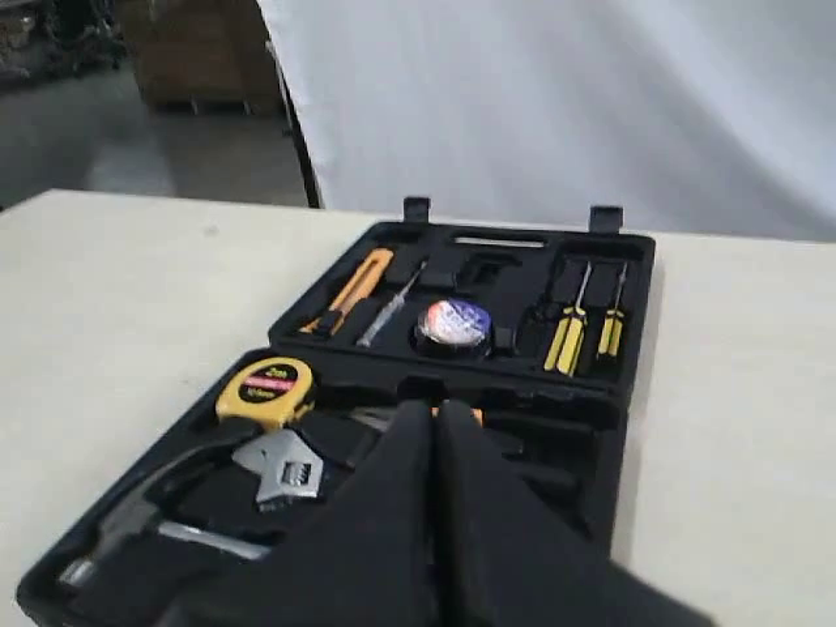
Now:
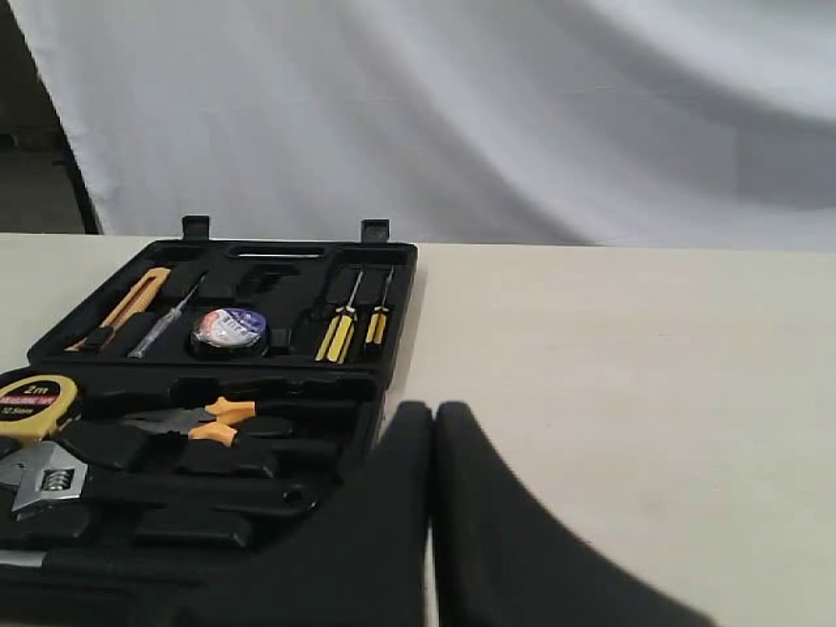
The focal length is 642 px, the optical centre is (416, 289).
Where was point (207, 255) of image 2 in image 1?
[426, 239]
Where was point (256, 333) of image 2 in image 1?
[481, 332]
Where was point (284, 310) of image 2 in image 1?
[507, 306]
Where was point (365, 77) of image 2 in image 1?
[594, 40]
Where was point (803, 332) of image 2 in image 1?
out of view
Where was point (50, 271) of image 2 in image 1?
[283, 245]
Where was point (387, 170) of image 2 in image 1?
[610, 142]
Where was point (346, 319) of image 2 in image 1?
[576, 323]
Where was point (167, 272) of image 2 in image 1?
[390, 255]
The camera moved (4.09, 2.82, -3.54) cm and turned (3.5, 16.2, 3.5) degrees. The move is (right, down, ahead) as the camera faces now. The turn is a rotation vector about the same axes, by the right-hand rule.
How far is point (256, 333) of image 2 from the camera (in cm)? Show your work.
Same point in image 1: (481, 332)
Lens distortion: small
Without the rotation = (481, 332) rotated by (-3.5, -16.2, -3.5) degrees = (302, 374)
Parallax in x = 302 - 256 = 46 px
Pixels from centre = 302 - 416 = -114 px
Depth = (focal length * move right - pixels from centre * move ahead) / parallax = (642 * 4.09 - (-114) * (-3.54)) / 46 = (2625.78 - 403.56) / 46 = 2222.22 / 46 = 48.3 cm
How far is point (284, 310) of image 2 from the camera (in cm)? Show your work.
Same point in image 1: (507, 306)
Lens distortion: small
Without the rotation = (507, 306) rotated by (-3.5, -16.2, -3.5) degrees = (326, 346)
Parallax in x = 326 - 284 = 42 px
Pixels from centre = 326 - 416 = -90 px
Depth = (focal length * move right - pixels from centre * move ahead) / parallax = (642 * 4.09 - (-90) * (-3.54)) / 42 = (2625.78 - 318.6) / 42 = 2307.18 / 42 = 54.9 cm
